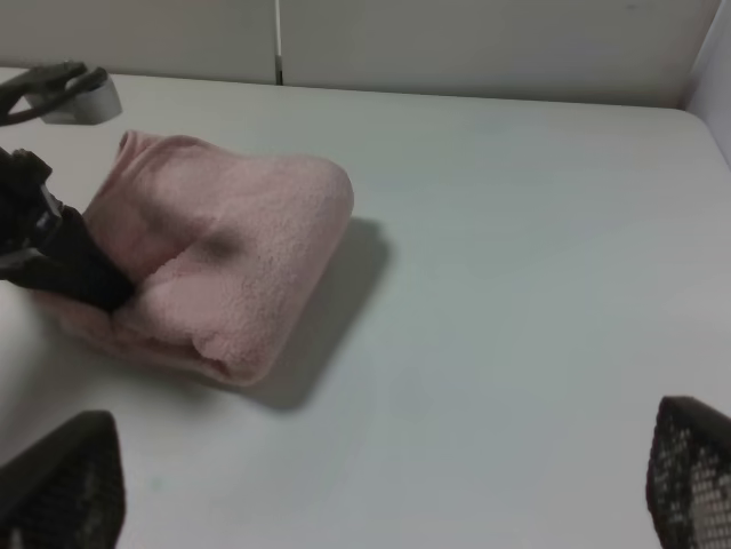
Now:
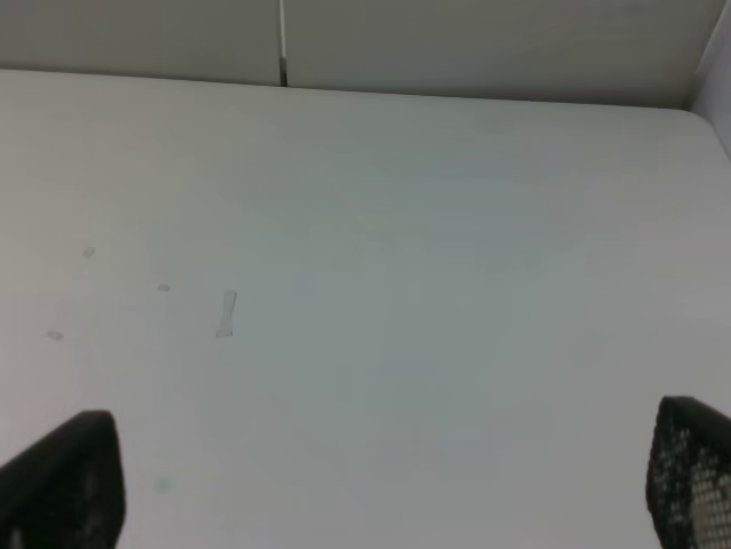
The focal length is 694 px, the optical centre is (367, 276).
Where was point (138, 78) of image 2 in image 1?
[133, 76]
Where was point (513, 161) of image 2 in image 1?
[510, 161]
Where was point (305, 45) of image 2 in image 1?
[301, 43]
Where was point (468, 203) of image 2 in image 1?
[466, 202]
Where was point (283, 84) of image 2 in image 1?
[279, 82]
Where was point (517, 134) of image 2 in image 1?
[514, 133]
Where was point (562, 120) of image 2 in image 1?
[558, 120]
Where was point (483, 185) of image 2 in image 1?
[480, 185]
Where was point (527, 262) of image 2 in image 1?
[524, 262]
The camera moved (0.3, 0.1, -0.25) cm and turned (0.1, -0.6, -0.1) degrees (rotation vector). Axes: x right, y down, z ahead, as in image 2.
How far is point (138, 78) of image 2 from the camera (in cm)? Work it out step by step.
In image 1: (133, 76)
Lens distortion: small
With the camera's turn undone = (133, 76) rotated by (-0.1, 0.6, 0.1) degrees = (142, 78)
Parallax in x = 142 - 138 = 4 px, too small to triangulate
Depth ≈ 65.6 cm
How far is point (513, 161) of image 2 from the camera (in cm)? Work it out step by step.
In image 1: (510, 161)
Lens distortion: small
With the camera's turn undone = (510, 161) rotated by (-0.1, 0.6, 0.1) degrees = (518, 162)
Parallax in x = 518 - 513 = 5 px, too small to triangulate
Depth ≈ 60.2 cm
